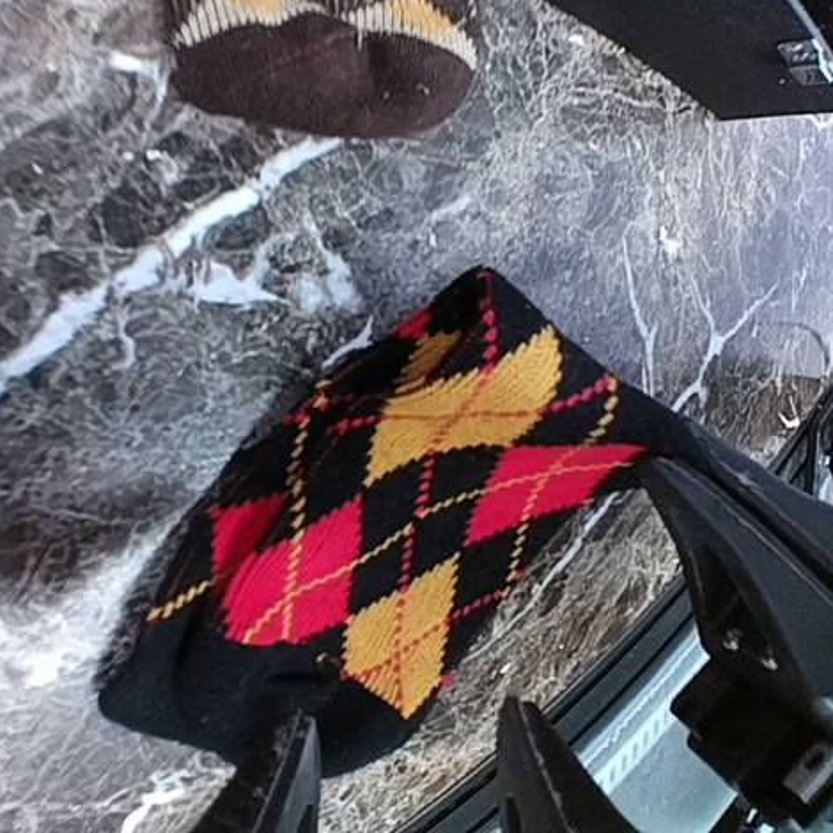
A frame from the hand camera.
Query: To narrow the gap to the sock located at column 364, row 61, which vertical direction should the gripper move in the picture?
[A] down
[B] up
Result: B
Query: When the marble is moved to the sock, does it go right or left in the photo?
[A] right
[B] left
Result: A
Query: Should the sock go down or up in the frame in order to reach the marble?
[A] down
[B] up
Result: A
